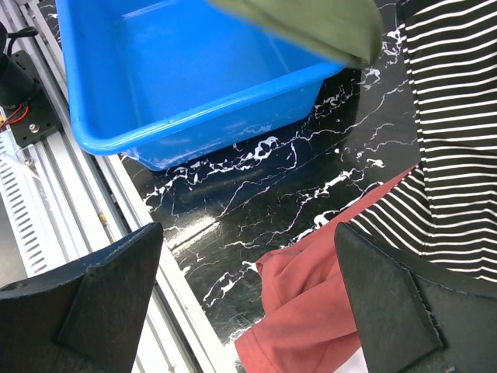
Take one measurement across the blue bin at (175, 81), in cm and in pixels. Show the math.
Real span ≈ 28.6 cm
Opposite edges: (68, 85), (321, 85)
Span in the image = 321 − 68 = 253 px
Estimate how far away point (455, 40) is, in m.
0.231
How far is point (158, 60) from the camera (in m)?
0.501
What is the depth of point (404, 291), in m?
0.083
